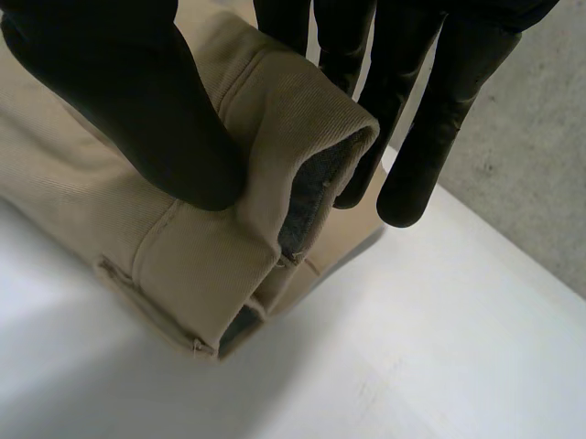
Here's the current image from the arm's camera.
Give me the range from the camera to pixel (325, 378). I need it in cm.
18.1cm
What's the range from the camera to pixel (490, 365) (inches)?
10.3in
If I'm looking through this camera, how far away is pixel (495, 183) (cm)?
62.8cm
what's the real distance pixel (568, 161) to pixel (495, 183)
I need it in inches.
4.2in
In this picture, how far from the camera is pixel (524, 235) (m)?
0.618m
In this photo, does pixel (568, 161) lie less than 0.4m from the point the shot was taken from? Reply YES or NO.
NO
